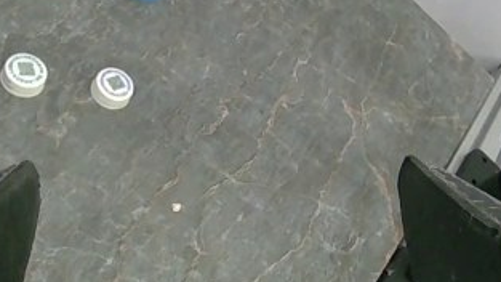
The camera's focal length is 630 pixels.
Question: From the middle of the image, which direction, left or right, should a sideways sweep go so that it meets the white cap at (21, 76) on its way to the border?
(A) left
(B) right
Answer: (A) left

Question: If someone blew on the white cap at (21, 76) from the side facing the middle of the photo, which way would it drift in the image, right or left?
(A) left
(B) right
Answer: (A) left

